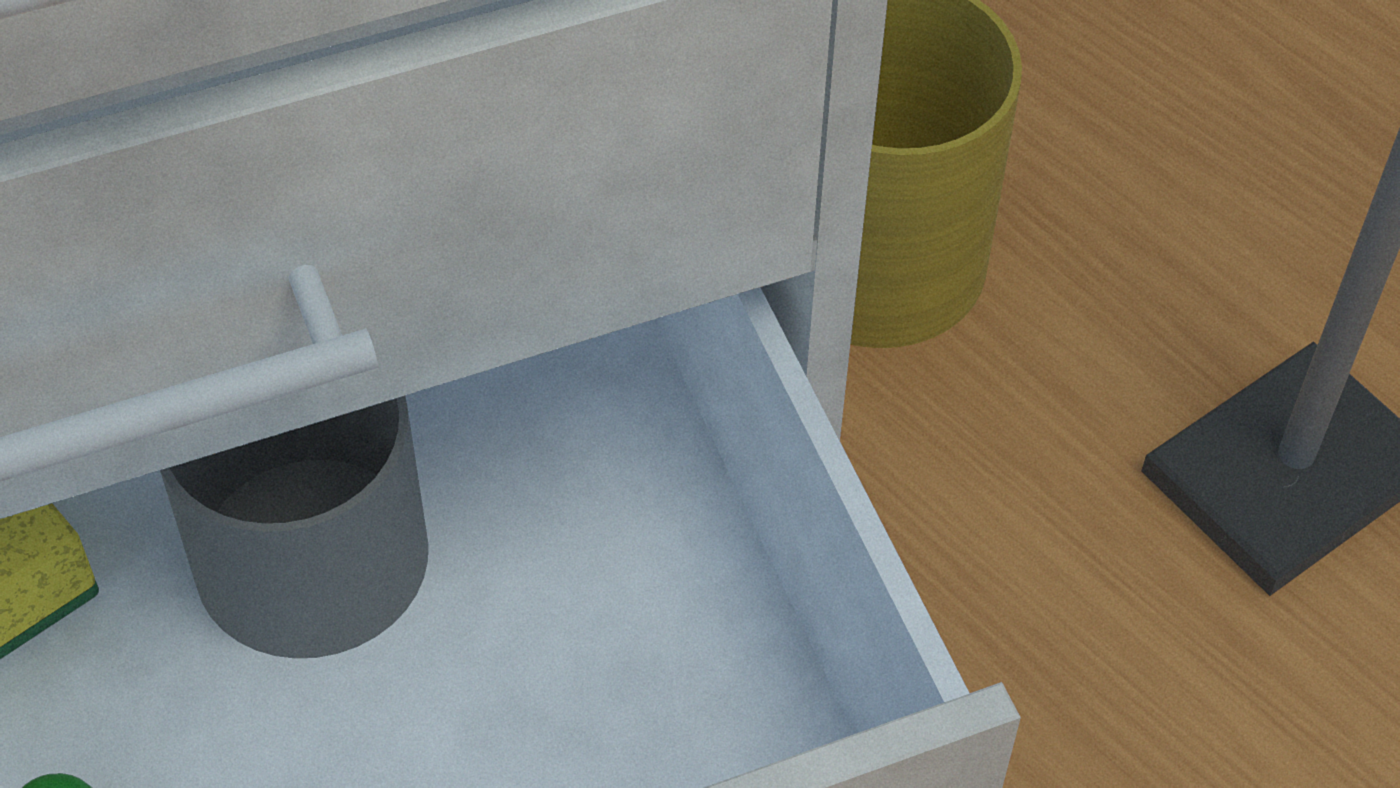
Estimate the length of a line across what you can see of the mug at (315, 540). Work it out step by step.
True span ≈ 7.9 cm
Edge pixels: (194, 578), (422, 508)
Apparent span = √((422 - 194)² + (578 - 508)²) = 239 px
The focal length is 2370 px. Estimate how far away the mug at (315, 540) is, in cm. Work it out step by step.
Distance from the camera = focal length · true span / apparent span = 2370 · 7.9 / 239 = 78.3 cm
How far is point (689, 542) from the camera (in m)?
0.846
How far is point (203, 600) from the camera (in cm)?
82.2
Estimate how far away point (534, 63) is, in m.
0.606
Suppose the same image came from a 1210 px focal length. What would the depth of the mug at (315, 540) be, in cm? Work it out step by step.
Distance from the camera = focal length · true span / apparent span = 1210 · 7.9 / 239 = 40.0 cm
